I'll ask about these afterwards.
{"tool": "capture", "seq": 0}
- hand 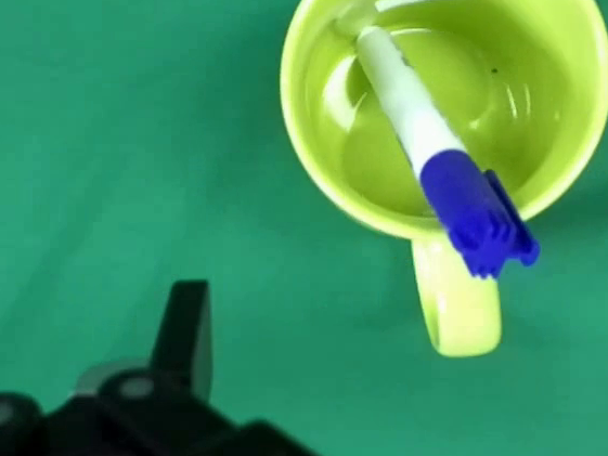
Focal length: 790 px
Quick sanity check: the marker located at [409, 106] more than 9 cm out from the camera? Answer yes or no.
Yes.
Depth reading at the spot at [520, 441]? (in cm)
Approx. 30.0 cm.
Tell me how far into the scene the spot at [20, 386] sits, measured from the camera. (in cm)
Approx. 30.7 cm.
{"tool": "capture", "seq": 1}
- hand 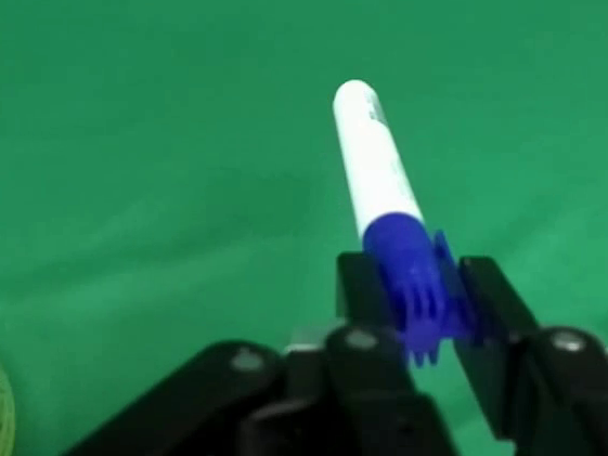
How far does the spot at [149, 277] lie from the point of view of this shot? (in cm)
Approx. 31.3 cm.
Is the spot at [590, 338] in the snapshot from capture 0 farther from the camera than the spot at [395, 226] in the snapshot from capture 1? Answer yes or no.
Yes.
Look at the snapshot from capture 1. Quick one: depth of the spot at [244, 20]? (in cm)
Approx. 36.4 cm.
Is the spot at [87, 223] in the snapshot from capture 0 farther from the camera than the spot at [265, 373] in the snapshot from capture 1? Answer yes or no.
Yes.
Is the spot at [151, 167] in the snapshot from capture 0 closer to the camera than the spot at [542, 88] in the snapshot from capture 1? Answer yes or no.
Yes.
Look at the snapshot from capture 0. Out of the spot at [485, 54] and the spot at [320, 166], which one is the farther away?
The spot at [485, 54].
